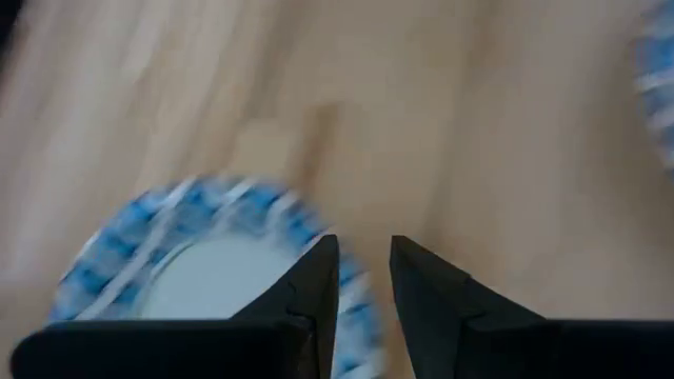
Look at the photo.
the blue-and-white rimmed bowl located at x=212, y=233 distance (gripper tips): 14 cm
